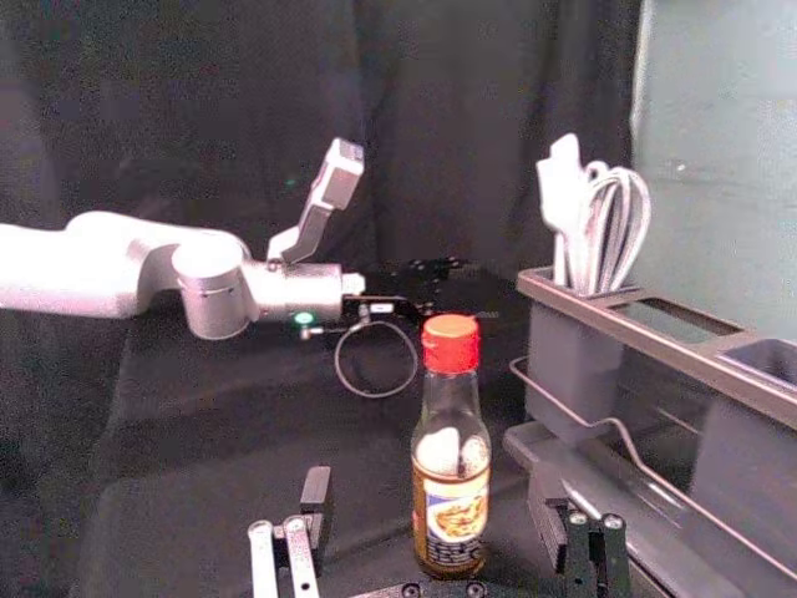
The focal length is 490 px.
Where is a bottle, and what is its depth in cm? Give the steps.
Position in the image: (450, 500)
Opposite edges: (411, 446), (490, 446)
Apparent size = 490 - 411 = 79 px
Actual size ~ 4.4 cm
Depth = focal length * actual size / apparent size = 490 * 4.4 / 79 = 27.3 cm
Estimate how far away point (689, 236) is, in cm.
85.0
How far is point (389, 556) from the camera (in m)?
0.332
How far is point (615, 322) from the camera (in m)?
0.291
